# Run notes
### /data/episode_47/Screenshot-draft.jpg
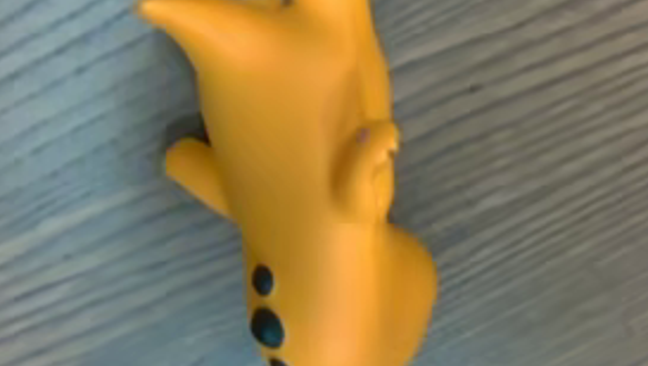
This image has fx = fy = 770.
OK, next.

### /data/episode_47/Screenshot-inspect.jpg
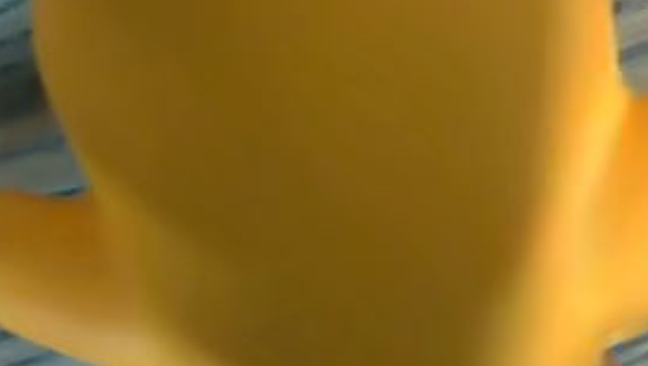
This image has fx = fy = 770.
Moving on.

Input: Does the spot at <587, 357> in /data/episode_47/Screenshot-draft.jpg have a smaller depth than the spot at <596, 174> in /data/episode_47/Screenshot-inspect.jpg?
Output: Nope
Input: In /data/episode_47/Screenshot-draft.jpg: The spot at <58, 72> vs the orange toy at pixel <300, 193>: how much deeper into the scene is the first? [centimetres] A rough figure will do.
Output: About 4 cm
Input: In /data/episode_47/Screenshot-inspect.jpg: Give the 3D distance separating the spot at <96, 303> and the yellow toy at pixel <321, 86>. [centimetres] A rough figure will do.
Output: About 4 cm
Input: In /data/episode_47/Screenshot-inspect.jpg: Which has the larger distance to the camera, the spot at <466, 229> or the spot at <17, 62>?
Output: The spot at <17, 62>
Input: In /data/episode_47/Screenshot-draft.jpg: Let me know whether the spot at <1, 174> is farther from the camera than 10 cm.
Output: Yep
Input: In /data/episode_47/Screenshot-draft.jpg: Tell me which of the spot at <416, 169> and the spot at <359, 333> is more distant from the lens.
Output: The spot at <416, 169>
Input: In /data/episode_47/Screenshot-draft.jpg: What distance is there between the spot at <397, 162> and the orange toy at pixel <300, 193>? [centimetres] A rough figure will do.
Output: About 8 cm
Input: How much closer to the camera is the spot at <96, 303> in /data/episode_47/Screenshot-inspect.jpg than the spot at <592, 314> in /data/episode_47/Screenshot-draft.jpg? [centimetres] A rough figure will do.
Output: 23 cm
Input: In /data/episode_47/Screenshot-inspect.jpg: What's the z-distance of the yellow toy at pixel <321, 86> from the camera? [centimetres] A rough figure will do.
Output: About 8 cm
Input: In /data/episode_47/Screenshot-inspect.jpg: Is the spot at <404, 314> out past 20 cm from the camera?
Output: Nope
